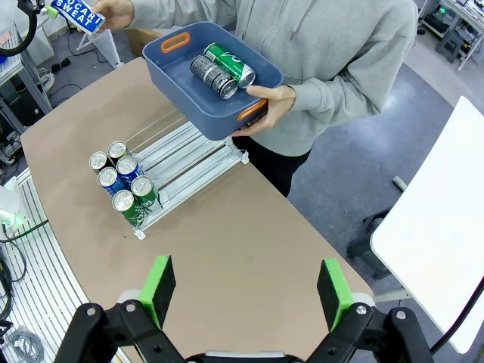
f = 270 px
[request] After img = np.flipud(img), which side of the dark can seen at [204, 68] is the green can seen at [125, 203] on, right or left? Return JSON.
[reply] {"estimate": "left"}
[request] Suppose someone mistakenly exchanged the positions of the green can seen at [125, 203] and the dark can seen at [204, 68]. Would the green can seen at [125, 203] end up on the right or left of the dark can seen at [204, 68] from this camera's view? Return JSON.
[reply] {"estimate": "right"}
